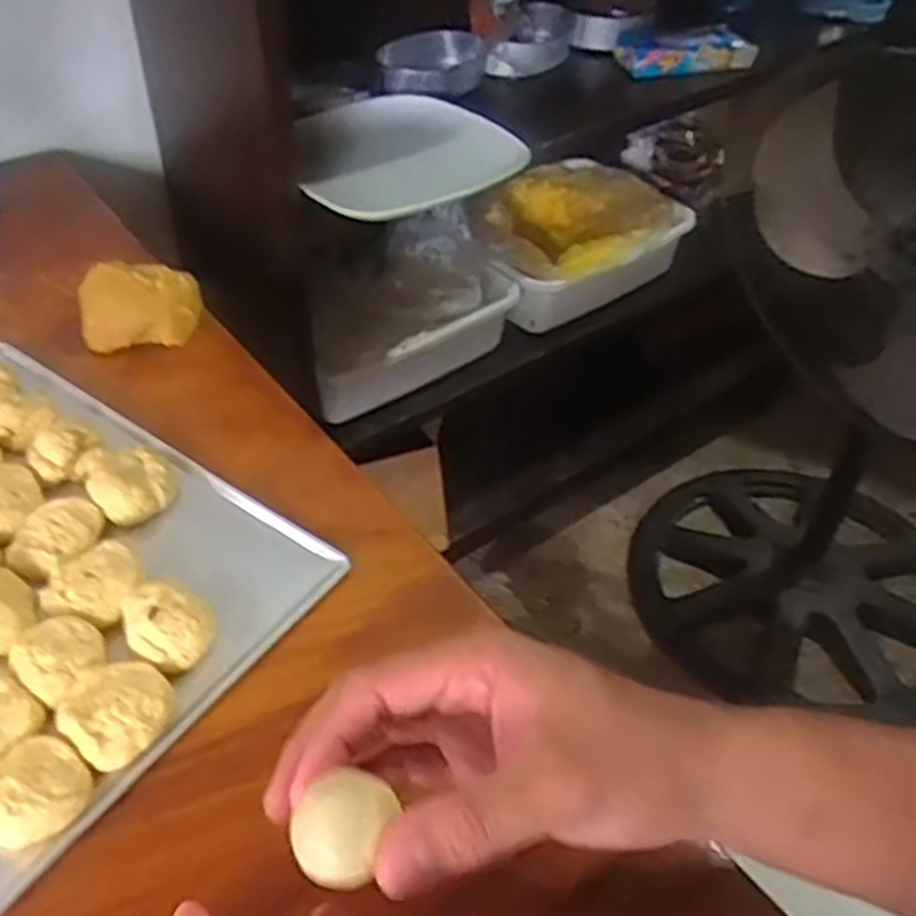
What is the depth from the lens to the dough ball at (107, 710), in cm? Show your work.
Opposite edges: (76, 750), (160, 672)
Actual size parallel to the image plane ≈ 5.4 cm
Apparent size = √((160 - 76)² + (750 - 672)²) = 115 px
Focal length ≈ 870 px
Depth = focal length × actual size / apparent size = 870 × 5.4 / 115 = 40.9 cm
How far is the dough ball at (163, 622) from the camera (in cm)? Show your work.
Opposite edges: (168, 581), (168, 674)
Actual size parallel to the image plane ≈ 4.7 cm
Apparent size = 674 - 581 = 93 px
Depth = focal length × actual size / apparent size = 870 × 4.7 / 93 = 44.0 cm
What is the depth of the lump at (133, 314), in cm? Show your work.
Opposite edges: (78, 308), (205, 308)
Actual size parallel to the image plane ≈ 9.2 cm
Apparent size = 205 - 78 = 127 px
Depth = focal length × actual size / apparent size = 870 × 9.2 / 127 = 63.0 cm
